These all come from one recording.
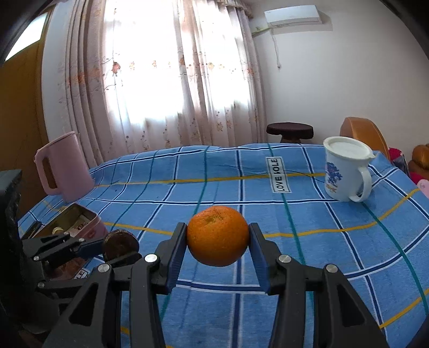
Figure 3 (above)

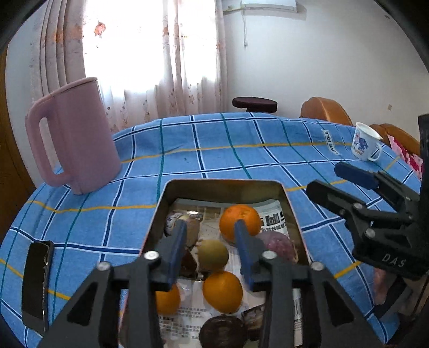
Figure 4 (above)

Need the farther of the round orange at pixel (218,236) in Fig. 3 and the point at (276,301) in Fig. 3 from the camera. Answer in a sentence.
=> It's the point at (276,301) in Fig. 3.
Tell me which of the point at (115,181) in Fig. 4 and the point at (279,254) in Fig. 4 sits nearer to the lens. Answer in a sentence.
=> The closer one is the point at (279,254) in Fig. 4.
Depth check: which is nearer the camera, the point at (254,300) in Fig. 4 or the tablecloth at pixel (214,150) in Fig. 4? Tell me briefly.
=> The point at (254,300) in Fig. 4, I think.
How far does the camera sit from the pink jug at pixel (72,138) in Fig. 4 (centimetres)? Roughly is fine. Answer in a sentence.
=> The depth is 21 centimetres.
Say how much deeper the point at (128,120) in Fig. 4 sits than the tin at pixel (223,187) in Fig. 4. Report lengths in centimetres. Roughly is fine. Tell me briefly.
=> Around 76 centimetres, I think.
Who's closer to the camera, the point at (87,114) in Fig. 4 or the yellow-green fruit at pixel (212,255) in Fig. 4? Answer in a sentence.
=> The yellow-green fruit at pixel (212,255) in Fig. 4 is closer to the camera.
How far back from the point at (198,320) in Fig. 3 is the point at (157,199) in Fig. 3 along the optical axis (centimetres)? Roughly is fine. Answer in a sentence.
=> It's 22 centimetres farther away.
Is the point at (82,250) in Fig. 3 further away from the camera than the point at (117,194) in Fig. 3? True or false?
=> false
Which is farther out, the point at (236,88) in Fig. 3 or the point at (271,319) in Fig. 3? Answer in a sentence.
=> That's the point at (236,88) in Fig. 3.
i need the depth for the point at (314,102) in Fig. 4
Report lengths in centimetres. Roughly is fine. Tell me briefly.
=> 127 centimetres, roughly.
